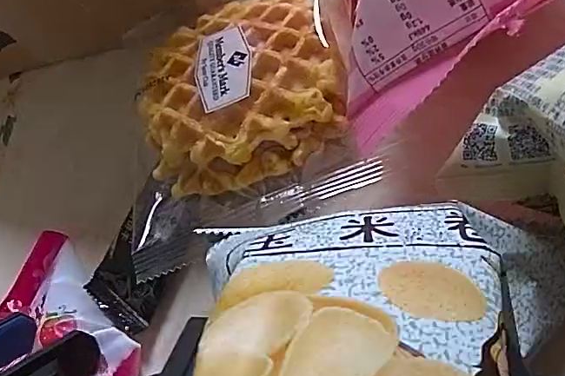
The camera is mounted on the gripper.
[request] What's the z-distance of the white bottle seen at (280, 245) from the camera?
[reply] Not found.
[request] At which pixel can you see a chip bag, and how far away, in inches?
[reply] (341, 350), 3.5 inches
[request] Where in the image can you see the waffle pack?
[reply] (241, 89)
